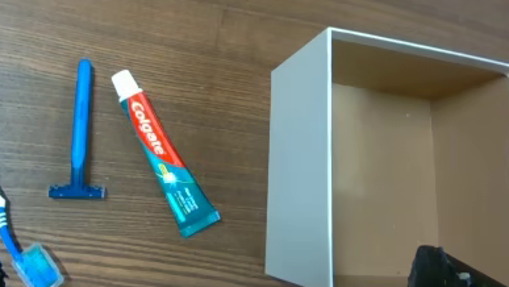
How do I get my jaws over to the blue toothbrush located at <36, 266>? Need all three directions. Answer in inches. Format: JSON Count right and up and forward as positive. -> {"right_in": -4.9, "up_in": -6.4, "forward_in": 6.2}
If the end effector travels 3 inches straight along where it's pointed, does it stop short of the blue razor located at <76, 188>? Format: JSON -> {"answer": true}
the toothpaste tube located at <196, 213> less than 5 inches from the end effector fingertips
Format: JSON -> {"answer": false}
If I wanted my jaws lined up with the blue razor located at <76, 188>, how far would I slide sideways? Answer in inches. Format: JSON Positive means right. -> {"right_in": -3.9}
